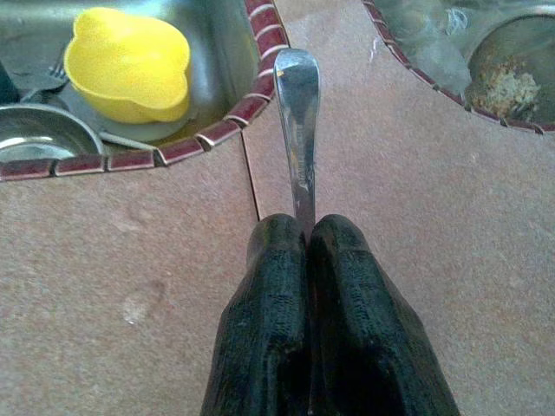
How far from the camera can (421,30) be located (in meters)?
0.400

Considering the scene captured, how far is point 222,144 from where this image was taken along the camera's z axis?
16.0 cm

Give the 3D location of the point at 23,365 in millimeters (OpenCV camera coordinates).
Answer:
(-81, 50, 111)

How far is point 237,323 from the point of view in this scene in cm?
6.2

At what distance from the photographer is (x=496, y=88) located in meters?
0.452

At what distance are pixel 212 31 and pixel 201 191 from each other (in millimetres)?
264

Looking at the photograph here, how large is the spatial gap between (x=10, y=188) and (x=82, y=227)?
3.3cm

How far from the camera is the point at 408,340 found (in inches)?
2.28

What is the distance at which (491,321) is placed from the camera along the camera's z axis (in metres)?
0.143

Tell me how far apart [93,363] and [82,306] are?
0.020 m

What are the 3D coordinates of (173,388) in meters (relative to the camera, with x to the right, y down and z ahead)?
(-0.035, 0.059, 0.114)

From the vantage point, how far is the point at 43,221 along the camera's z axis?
132mm

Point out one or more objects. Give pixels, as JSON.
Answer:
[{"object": "spoon", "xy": [297, 130]}]

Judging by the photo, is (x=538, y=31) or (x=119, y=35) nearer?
(x=119, y=35)

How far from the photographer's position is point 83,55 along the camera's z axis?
306 millimetres

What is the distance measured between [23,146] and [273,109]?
0.255 m

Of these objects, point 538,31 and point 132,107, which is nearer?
point 132,107

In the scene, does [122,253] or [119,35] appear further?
[119,35]
